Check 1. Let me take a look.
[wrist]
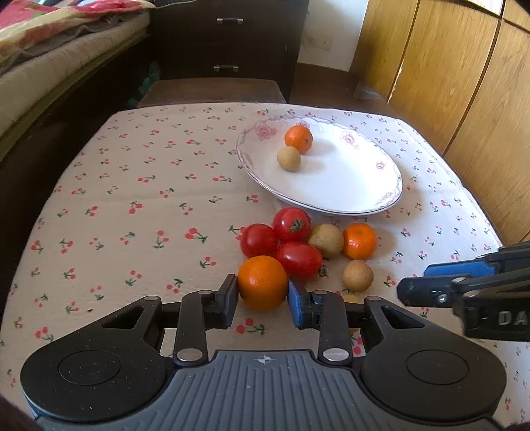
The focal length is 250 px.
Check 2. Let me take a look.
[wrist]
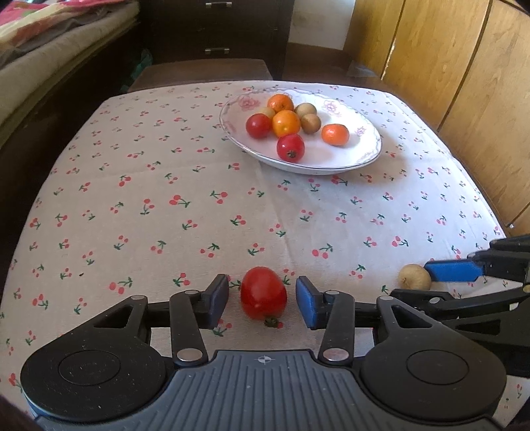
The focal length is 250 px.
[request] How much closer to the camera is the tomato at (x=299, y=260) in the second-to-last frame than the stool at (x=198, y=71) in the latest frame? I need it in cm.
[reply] 24.4
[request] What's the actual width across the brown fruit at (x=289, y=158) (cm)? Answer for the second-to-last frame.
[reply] 2.6
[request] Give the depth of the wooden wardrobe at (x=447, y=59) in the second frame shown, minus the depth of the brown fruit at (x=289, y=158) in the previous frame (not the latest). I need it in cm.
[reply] 27.2
